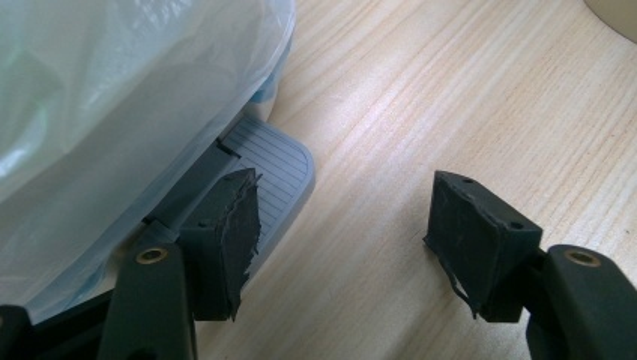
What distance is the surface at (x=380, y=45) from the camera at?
15.5 cm
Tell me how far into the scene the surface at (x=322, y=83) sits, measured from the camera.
15.0 cm
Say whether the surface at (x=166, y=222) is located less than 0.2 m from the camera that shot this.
yes
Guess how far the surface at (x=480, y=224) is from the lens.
7.1 cm
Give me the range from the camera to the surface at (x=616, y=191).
10.6 cm
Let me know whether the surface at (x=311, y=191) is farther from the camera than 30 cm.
no
